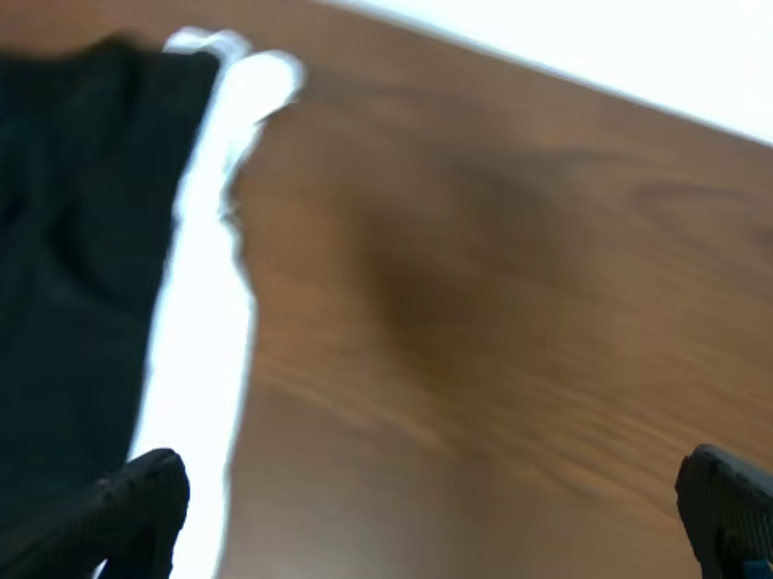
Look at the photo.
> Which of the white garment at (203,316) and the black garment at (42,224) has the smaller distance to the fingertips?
the white garment
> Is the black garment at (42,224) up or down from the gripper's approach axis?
down
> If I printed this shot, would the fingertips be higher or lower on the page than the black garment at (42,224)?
lower
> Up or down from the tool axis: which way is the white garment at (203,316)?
down
